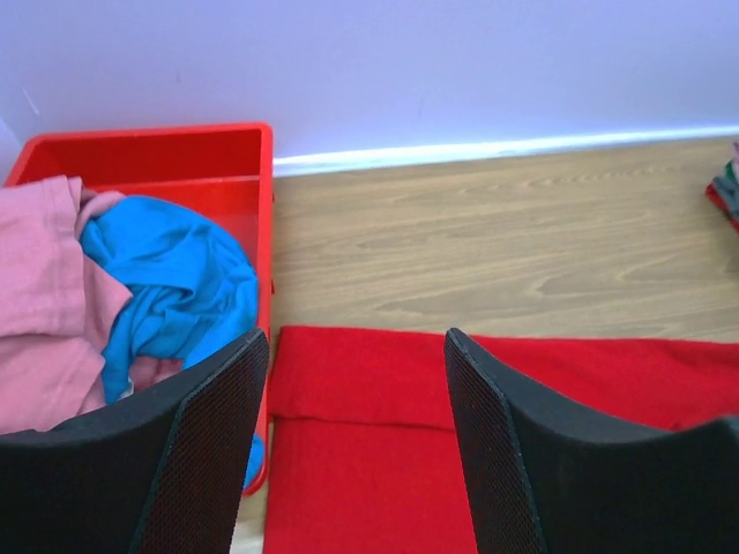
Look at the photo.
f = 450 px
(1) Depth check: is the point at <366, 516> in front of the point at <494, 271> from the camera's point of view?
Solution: Yes.
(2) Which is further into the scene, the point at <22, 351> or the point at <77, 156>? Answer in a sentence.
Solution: When the point at <22, 351> and the point at <77, 156> are compared by camera distance, the farther is the point at <77, 156>.
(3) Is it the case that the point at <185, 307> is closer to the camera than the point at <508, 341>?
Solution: Yes.
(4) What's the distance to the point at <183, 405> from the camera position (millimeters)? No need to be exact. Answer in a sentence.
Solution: The point at <183, 405> is at a depth of 85 mm.
